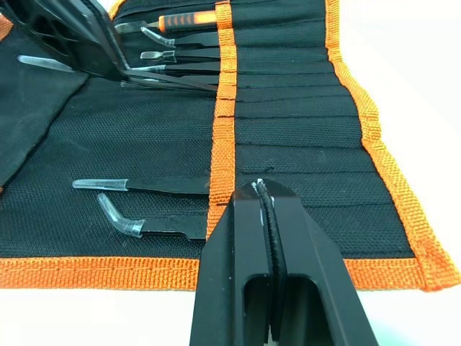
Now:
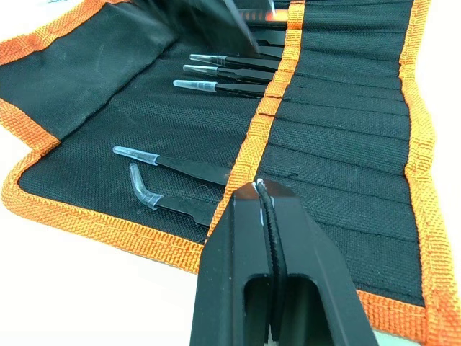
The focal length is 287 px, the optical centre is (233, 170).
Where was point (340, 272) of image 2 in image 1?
on the gripper
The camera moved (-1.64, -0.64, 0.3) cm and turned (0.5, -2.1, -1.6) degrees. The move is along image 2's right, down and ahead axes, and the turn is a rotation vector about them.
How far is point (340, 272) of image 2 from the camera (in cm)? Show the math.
Same point in image 1: it moves with the camera, so can't triangulate
Estimated depth ≈ 6.1 cm
